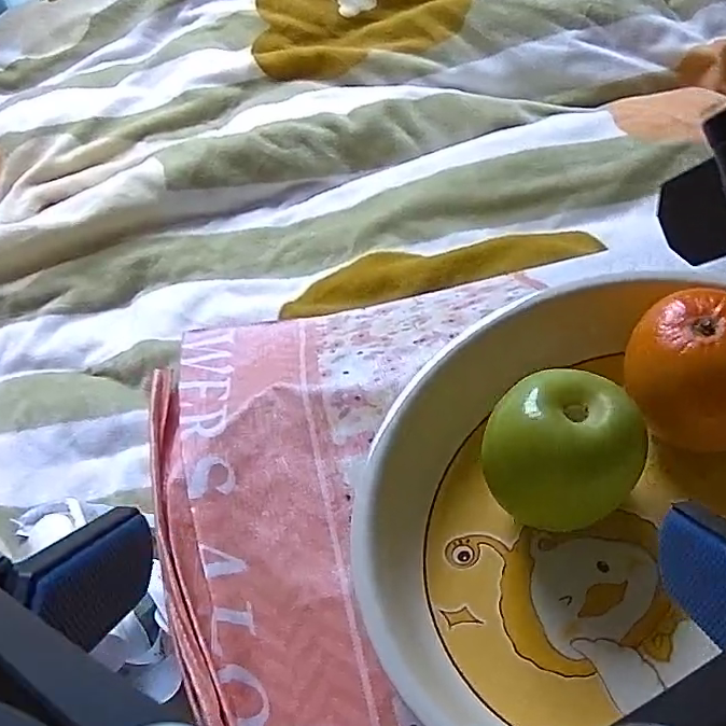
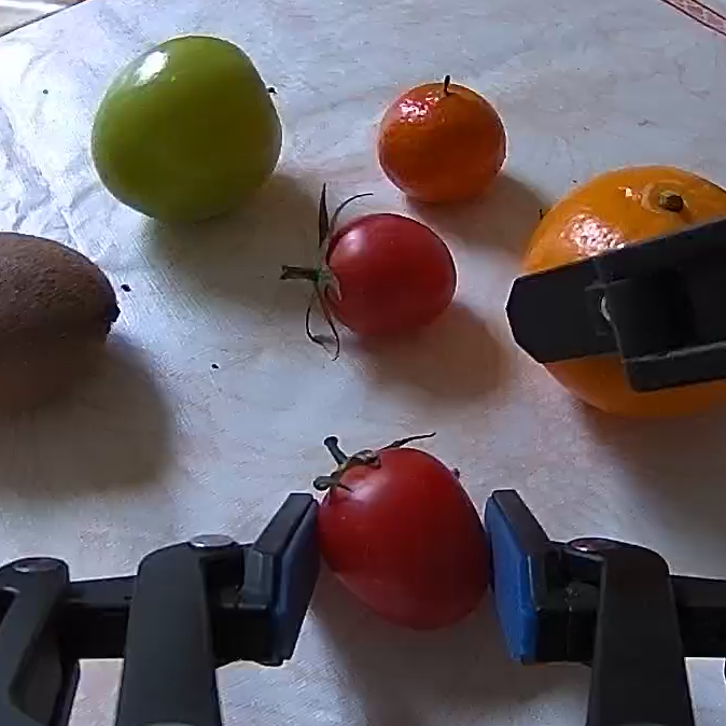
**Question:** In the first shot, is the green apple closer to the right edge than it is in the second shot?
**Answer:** yes

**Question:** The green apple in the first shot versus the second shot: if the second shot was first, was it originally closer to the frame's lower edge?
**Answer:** no

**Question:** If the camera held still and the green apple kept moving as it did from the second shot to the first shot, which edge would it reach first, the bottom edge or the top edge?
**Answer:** the bottom edge

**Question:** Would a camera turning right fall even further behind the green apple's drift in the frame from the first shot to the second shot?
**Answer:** yes

